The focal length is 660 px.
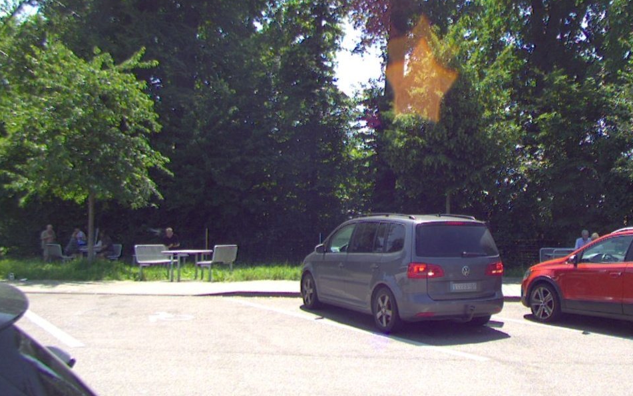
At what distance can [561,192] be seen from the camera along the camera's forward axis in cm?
2376

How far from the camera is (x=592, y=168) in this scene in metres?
23.6

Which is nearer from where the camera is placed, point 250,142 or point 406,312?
point 406,312

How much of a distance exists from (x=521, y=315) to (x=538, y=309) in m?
0.36

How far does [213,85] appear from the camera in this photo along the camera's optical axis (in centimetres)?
2757

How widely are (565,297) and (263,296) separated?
19.6 feet

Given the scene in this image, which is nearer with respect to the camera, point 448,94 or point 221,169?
point 448,94

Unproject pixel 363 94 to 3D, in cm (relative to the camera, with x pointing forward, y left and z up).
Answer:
(3136, -224, 469)

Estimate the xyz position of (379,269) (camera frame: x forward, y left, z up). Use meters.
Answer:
(9.29, -0.91, -0.97)

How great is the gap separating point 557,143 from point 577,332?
17.2m

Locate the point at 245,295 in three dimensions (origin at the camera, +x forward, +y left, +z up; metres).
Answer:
(13.33, 1.40, -1.87)

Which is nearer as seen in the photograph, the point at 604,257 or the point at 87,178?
the point at 604,257

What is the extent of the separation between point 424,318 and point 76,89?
1417 cm

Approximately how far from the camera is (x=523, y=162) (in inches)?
967

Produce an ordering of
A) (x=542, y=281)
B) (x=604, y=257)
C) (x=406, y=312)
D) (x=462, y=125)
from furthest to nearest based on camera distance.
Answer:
(x=462, y=125)
(x=542, y=281)
(x=604, y=257)
(x=406, y=312)

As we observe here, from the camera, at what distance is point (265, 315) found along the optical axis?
34.6 feet

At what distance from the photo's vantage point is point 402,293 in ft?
28.7

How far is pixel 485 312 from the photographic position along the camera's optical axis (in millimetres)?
8887

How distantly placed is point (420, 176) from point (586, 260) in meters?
9.38

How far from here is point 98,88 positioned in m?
18.4

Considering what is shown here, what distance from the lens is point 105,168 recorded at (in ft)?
62.0

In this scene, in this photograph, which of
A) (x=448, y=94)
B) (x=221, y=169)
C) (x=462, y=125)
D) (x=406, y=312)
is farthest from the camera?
(x=221, y=169)

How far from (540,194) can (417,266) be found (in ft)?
57.6
